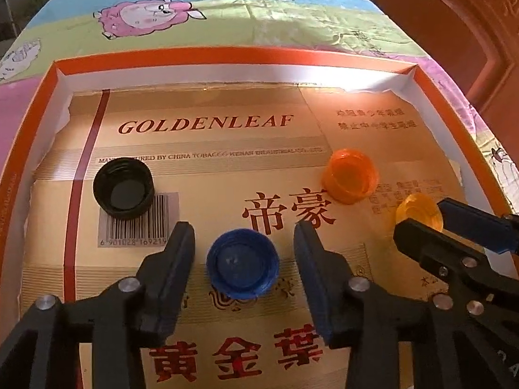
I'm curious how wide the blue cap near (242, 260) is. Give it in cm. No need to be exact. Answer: 3 cm
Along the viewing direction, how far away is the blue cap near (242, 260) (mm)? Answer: 117 mm
